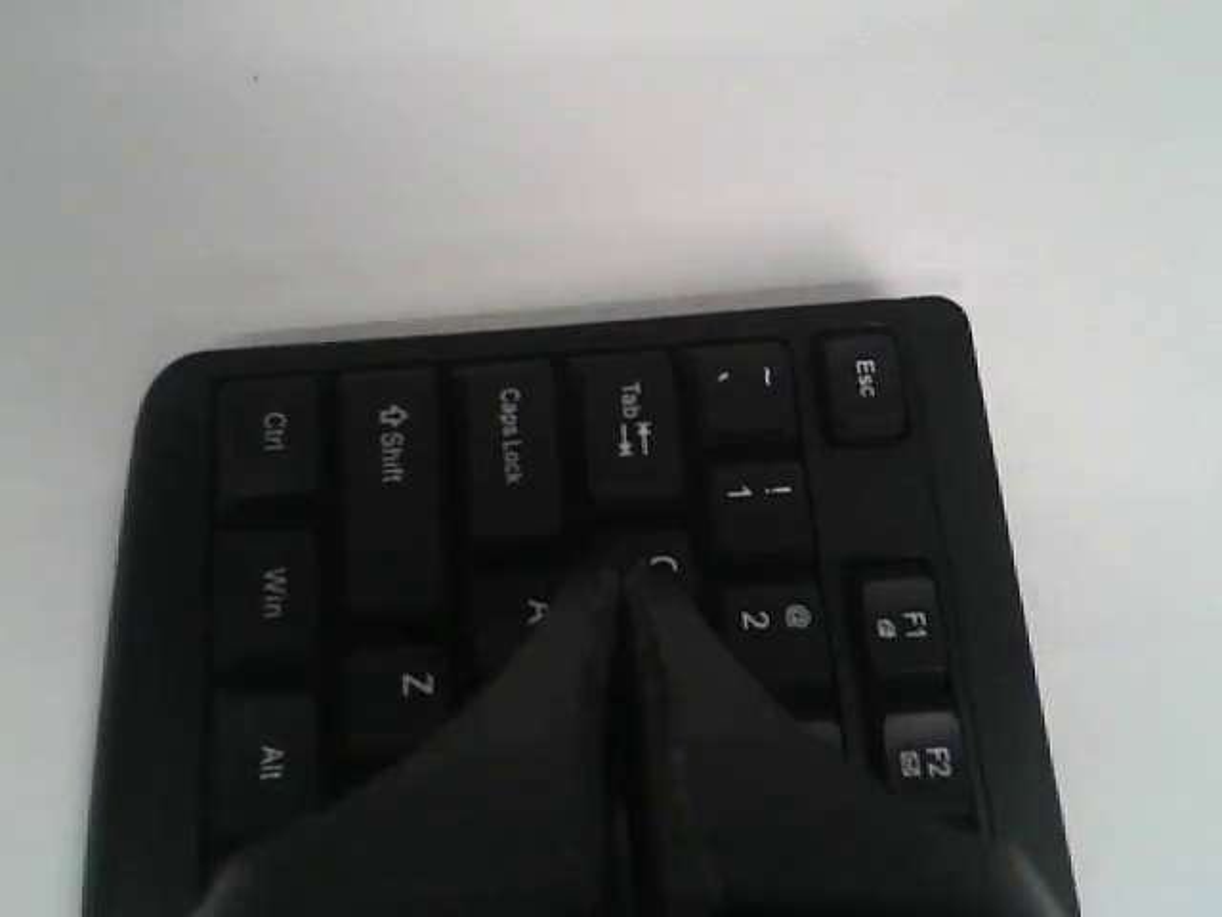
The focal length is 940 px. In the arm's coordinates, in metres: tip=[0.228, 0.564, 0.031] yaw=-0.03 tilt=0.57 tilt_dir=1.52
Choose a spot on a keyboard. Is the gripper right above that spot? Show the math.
Keyboard: at (358, 516)
Going straight down, the gripper lands at: (611, 671)
Gap right in the image: about -0.040 m
Gap up in the image: about 0.023 m
Image right, in the arm's axes = (cos(yaw), sin(yaw)) = (cos(-0.03), sin(-0.03)) = (1.000, -0.030)
Image up, in the arm's axes = (-sin(yaw), cos(yaw)) = (0.030, 1.000)
Move = gap right * image right + gap up * image up = -0.040 * (1.000, -0.030) + 0.023 * (0.030, 1.000) = (-0.039, 0.024) m
Goal = tip + move = (0.228, 0.564) + (-0.039, 0.024) = (0.189, 0.588) m
Length of the move = sqrt((-0.039)^2 + 0.024^2) = 0.046 m
Lined up (within 0.02 m)? 0.046 >= 0.02, so no
